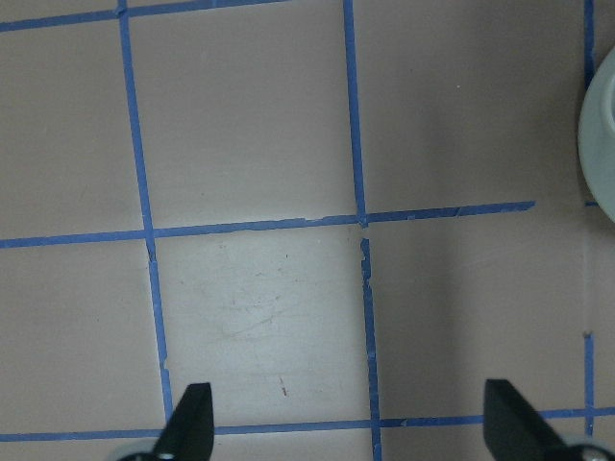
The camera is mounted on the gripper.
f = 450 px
How do the spot at (12, 438) and the spot at (554, 68) compare, which is closer to the camera? Return JSON.
Answer: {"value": "spot at (554, 68)"}
I'd like the distance from the camera to the spot at (512, 205). Use centimeters. A rough figure will do. Return JSON.
Answer: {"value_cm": 48}
Where along the depth axis is the spot at (530, 326), counting from the camera? Use centimeters. A rough figure will do. Return JSON.
Answer: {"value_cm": 49}
